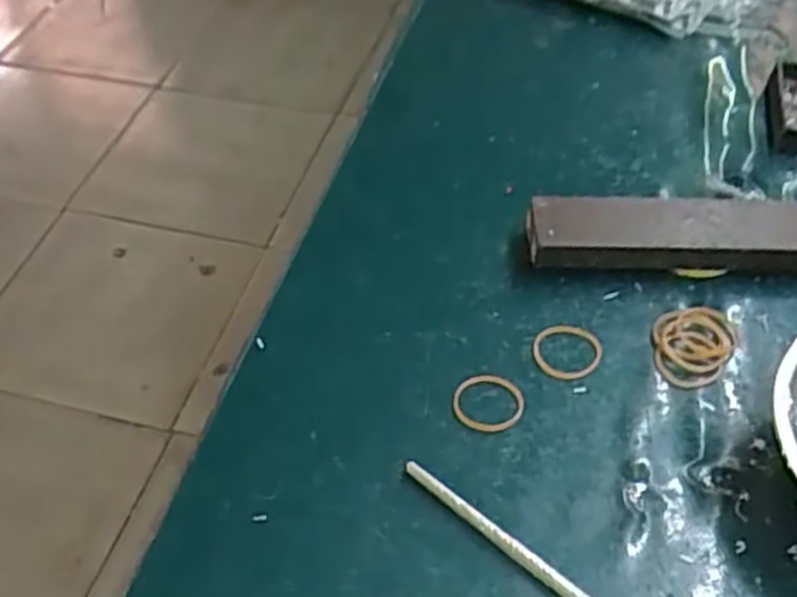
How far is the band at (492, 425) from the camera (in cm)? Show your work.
Edges: (450, 404), (525, 404)
Real size ≈ 3.2 cm
Apparent size = 525 - 450 = 75 px
Focal length ≈ 820 px
Distance = focal length × real size / apparent size = 820 × 3.2 / 75 = 35.0 cm
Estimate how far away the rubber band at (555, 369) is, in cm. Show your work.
Edges: (530, 352), (603, 352)
Real size ≈ 3.3 cm
Apparent size = 603 - 530 = 73 px
Distance = focal length × real size / apparent size = 820 × 3.3 / 73 = 37.1 cm
